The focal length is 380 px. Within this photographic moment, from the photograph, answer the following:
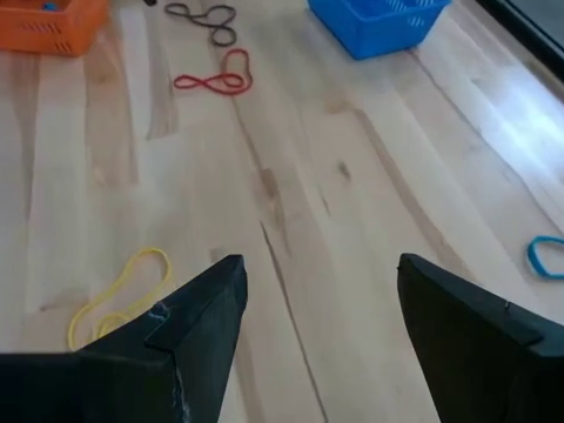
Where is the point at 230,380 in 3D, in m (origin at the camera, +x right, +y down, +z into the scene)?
(-0.032, 0.106, 0.243)

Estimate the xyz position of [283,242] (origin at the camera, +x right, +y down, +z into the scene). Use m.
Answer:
(0.001, 0.024, 0.296)

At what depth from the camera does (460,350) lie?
7.5 cm

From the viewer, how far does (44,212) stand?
1.020ft

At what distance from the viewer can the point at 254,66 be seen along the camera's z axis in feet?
1.35

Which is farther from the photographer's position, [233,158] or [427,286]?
[233,158]

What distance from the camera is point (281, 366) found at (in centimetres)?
24.7

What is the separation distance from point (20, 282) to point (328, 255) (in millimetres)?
223

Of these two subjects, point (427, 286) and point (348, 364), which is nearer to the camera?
point (427, 286)

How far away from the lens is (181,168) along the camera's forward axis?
1.102 feet

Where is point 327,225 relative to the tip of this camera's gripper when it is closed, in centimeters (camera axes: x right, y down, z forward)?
(2.2, -0.7, 19.5)

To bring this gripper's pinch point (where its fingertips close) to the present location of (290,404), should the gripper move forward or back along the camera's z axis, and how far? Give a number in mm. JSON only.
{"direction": "forward", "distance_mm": 126}

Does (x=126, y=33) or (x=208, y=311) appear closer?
(x=208, y=311)

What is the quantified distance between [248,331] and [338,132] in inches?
7.89

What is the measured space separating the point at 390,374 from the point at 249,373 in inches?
3.56

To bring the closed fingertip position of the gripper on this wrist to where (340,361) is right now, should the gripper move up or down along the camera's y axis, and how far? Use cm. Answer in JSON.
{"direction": "down", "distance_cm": 8.0}

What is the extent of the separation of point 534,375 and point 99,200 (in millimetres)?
323

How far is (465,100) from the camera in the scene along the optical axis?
0.39 meters

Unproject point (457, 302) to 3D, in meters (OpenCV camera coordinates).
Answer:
(0.035, 0.018, 0.076)

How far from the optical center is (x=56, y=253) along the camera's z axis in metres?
0.29

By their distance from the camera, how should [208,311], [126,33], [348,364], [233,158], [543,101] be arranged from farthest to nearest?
[126,33], [543,101], [233,158], [348,364], [208,311]

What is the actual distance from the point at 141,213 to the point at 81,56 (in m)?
0.23

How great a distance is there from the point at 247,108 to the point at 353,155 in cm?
11.5

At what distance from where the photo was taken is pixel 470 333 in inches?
2.82

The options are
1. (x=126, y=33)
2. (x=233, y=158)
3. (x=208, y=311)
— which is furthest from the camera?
(x=126, y=33)

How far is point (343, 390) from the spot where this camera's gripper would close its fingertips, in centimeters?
16.3

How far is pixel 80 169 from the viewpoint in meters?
0.33
